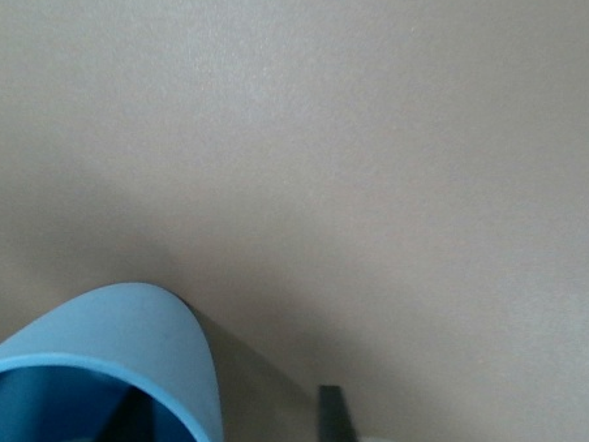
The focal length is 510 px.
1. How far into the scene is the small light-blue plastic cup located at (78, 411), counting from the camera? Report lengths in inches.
~7.2 inches
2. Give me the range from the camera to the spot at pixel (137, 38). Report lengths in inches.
~7.4 inches
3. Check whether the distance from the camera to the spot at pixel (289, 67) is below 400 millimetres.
Yes
